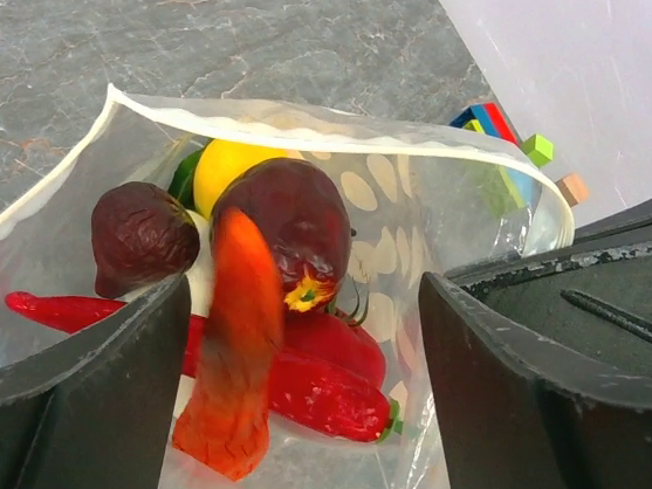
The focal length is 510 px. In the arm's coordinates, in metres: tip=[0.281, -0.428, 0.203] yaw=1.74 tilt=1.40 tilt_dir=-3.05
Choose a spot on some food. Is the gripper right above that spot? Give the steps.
Food: at (316, 247)
Going straight down, the gripper lands at: (169, 394)
Offset right in the image ~ 0.034 m
Offset up in the image ~ 0.047 m
Image right, in the arm's axes = (cos(yaw), sin(yaw)) = (cos(1.74), sin(1.74)) = (-0.168, 0.986)
Image up, in the arm's axes = (-sin(yaw), cos(yaw)) = (-0.986, -0.168)
Move = offset right * image right + offset up * image up = 0.034 * (-0.168, 0.986) + 0.047 * (-0.986, -0.168) = (-0.052, 0.026) m
Target = tip + move = (0.281, -0.428) + (-0.052, 0.026) = (0.229, -0.402) m
Length of the move = sqrt((-0.052)**2 + 0.026**2) = 0.058 m
Lined up (within 0.02 m)? 0.058 >= 0.02, so no
